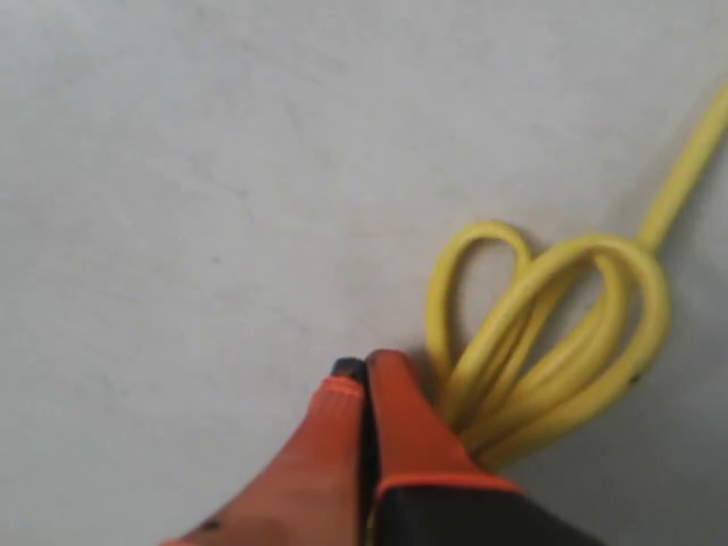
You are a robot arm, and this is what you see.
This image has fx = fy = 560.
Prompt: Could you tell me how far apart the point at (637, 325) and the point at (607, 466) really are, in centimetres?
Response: Close to 4.1 cm.

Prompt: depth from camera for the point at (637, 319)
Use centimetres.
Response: I'd say 12.5 cm.

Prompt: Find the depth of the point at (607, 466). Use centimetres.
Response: Around 14.2 cm.

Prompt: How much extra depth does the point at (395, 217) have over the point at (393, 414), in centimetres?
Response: The point at (395, 217) sits 3.5 cm further back.

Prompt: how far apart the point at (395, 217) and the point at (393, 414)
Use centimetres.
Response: Roughly 4.9 cm in a straight line.

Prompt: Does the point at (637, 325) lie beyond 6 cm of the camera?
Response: Yes

